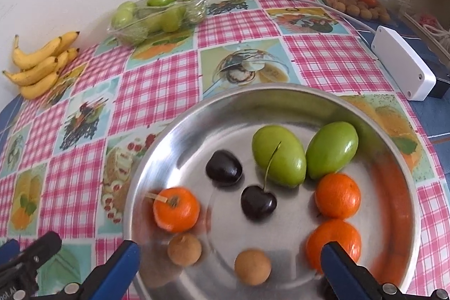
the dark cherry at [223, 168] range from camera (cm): 17.7
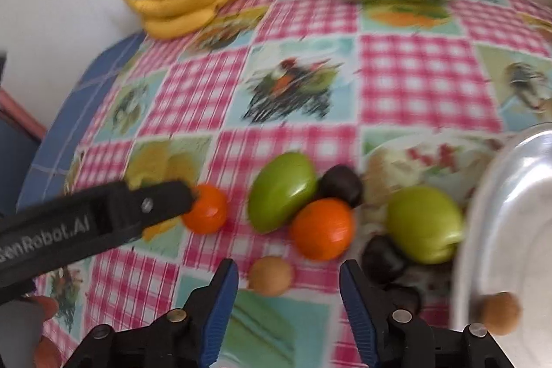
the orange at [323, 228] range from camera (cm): 14.1
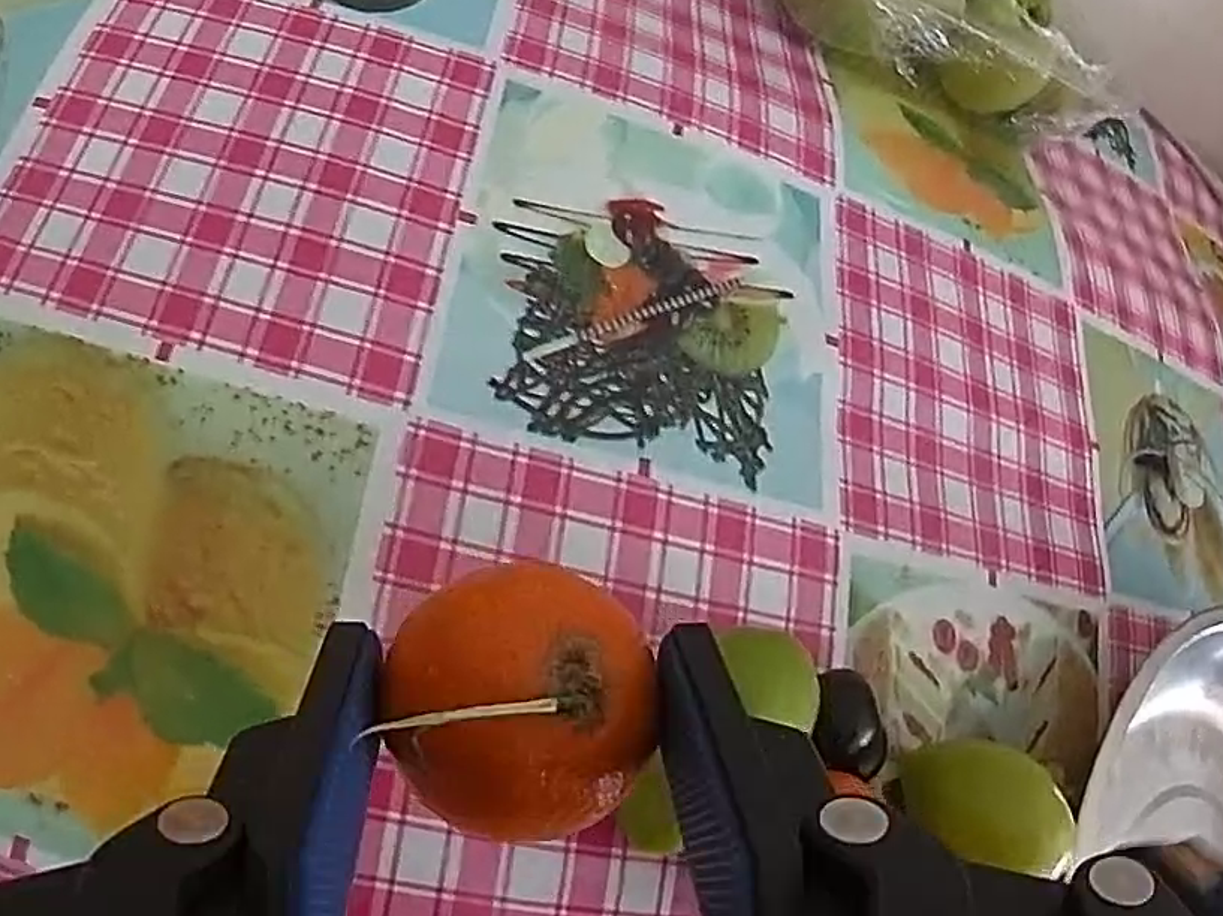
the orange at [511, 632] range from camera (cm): 11.1
